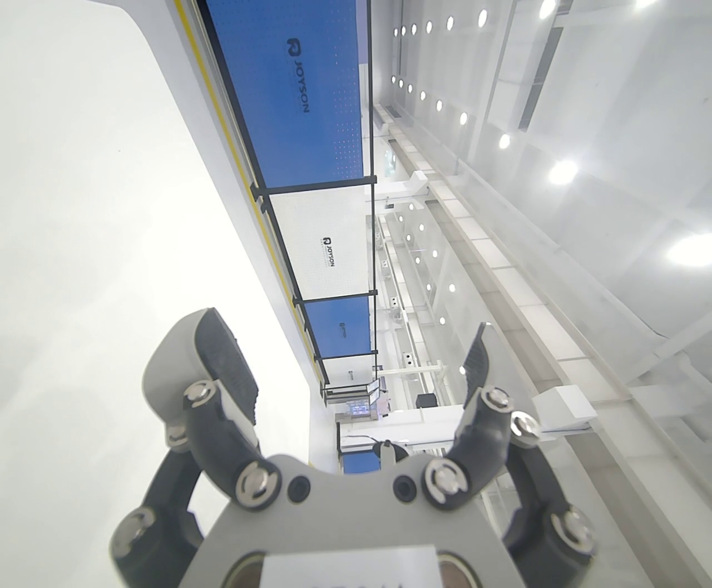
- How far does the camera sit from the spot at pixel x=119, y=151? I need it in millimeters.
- 245 millimeters or so.
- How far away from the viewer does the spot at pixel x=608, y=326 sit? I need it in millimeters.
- Looks like 2776 millimeters.
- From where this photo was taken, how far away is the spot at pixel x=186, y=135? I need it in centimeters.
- It's 36.9 centimeters away.
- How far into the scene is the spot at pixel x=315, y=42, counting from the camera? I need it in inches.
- It's 62.2 inches away.
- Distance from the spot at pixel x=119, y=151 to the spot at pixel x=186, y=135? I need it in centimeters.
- That's roughly 16.0 centimeters.
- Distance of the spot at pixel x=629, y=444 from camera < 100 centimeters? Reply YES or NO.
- NO.
